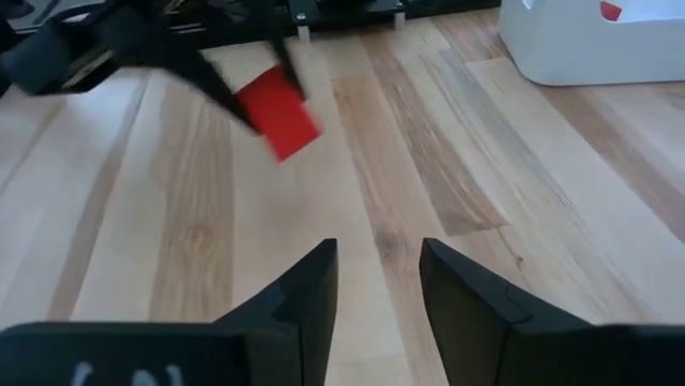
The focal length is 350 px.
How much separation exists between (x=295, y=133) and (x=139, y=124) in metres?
0.206

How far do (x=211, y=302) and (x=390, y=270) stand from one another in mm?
104

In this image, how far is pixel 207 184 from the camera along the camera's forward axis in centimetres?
25.6

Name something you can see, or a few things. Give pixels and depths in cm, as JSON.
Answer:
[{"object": "table", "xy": [375, 281], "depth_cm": 19.9}]

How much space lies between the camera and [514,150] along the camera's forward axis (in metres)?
0.259

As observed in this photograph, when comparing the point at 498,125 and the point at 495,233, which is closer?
the point at 495,233

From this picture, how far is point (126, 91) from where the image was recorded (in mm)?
347

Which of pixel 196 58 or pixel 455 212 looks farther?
pixel 455 212

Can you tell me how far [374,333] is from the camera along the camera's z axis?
0.590 feet

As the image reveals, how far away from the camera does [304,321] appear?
0.061m

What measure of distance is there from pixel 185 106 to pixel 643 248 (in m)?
0.365

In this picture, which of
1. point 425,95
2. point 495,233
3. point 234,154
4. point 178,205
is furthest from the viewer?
point 425,95

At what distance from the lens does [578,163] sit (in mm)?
247

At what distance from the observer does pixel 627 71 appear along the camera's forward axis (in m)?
0.291

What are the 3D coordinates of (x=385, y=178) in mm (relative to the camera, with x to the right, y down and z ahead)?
(29, -11, 249)

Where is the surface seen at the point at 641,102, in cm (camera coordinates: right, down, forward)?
(24.8, -7.7, 28.6)

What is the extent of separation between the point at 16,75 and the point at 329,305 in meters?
0.179

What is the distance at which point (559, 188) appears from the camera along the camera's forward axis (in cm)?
23.4
